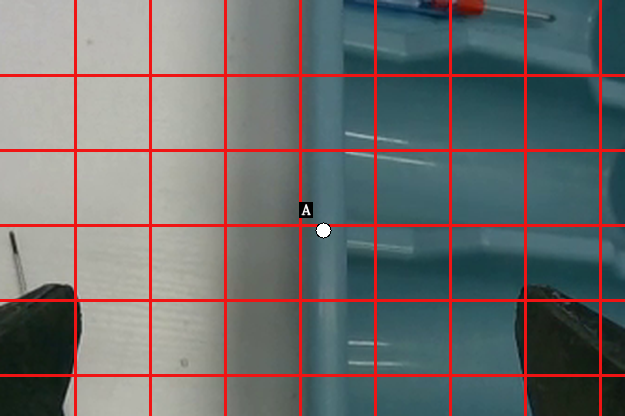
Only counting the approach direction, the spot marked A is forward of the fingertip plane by 13 cm.
